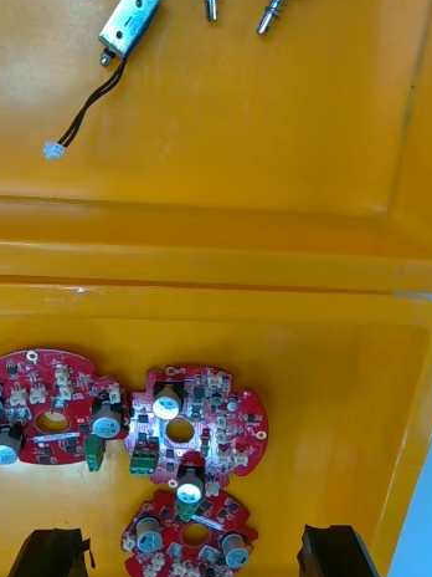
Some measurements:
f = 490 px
Input: What is the depth value of the surface at <298, 516>?
Output: Roughly 34.2 cm.
Input: What is the depth value of the surface at <91, 327>?
Output: Roughly 27.2 cm.
Input: What is the depth value of the surface at <87, 309>?
Output: Roughly 20.3 cm.
